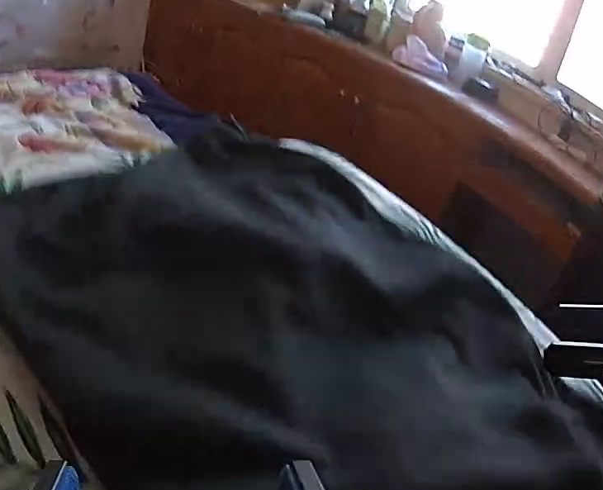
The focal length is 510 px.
What's the depth to the point at (192, 467) (cm)? A rough figure will do. Don't use digits.
Fifteen centimetres

what depth is the point at (333, 438) at
Use cm. A rough figure will do. Don't use digits.
Seventeen centimetres

The point at (333, 438) and the point at (369, 54): distance (cm)? A rough figure will do. Don't use digits.
One hundred forty-three centimetres

how far the point at (323, 91) from the point at (144, 296)
Use cm. A rough figure will do. Don't use digits.
One hundred forty-three centimetres

Compute the depth of the point at (369, 54) in camera coordinates. Use cm. A rough figure will do. Don't use digits.
One hundred forty-four centimetres

Could you work out the distance between the point at (169, 21) and the point at (192, 467) (cm)? A rough figure will do. Don't use digits.
Two hundred six centimetres

The point at (323, 91): less than 200 centimetres from camera? Yes or no?
Yes

